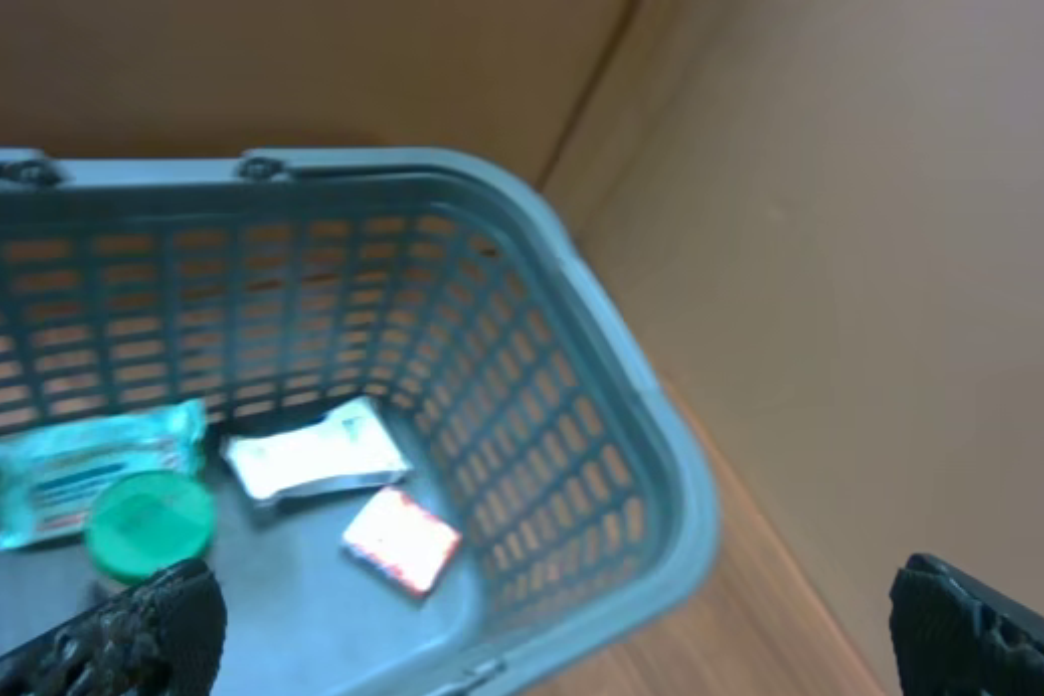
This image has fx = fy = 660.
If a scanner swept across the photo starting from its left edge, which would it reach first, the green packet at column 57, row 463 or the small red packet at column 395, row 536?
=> the green packet
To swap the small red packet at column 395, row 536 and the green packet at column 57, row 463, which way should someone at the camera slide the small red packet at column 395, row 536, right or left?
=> left
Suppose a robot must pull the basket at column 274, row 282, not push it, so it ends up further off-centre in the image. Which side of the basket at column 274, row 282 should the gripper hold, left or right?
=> left
